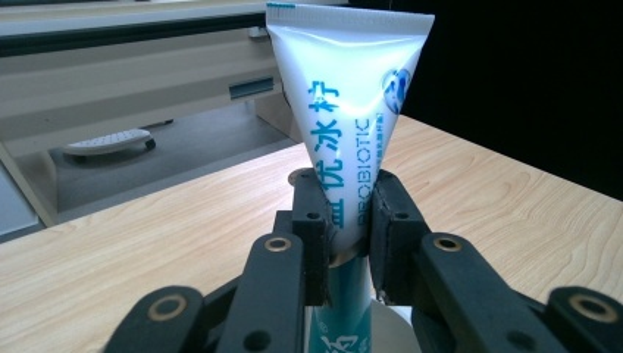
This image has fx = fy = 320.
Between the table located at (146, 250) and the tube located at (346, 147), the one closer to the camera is the tube.
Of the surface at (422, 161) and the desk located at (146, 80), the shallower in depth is the surface at (422, 161).
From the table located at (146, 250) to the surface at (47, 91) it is 41.3 inches.
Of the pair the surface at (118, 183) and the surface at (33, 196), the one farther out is the surface at (118, 183).
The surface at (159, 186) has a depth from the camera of 56.1 inches.
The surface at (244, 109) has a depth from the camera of 84.5 inches.
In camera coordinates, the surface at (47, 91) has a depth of 40.0 inches.
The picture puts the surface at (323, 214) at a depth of 3.1 inches.
